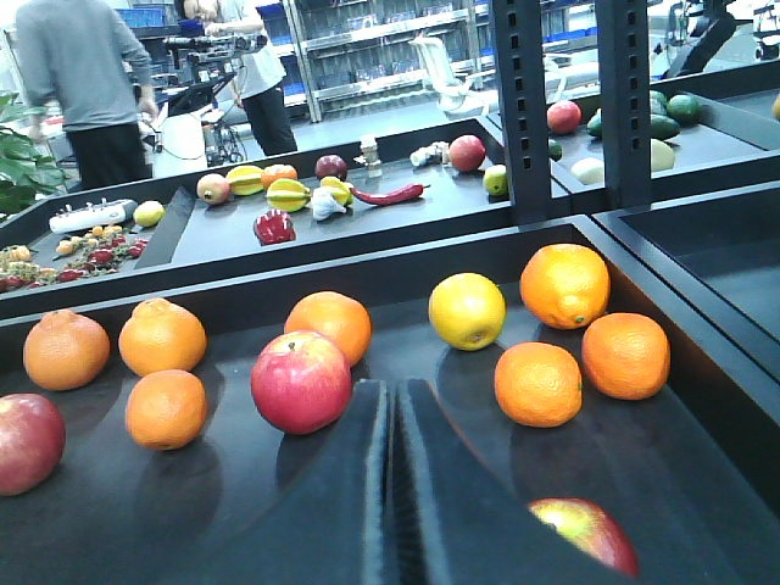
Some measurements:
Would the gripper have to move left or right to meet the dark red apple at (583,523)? Right.
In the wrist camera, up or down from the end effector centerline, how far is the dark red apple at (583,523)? 17.8 cm down.
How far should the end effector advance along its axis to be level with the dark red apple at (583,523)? 16.1 cm.
